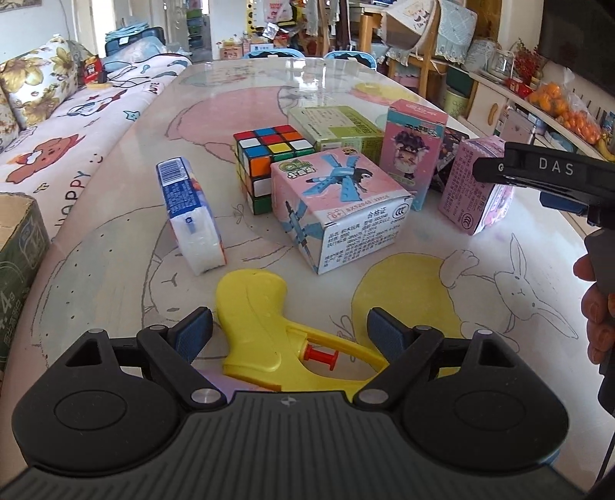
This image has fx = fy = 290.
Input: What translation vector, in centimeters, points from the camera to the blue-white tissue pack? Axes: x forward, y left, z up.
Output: (14.7, 5.3, 1.5)
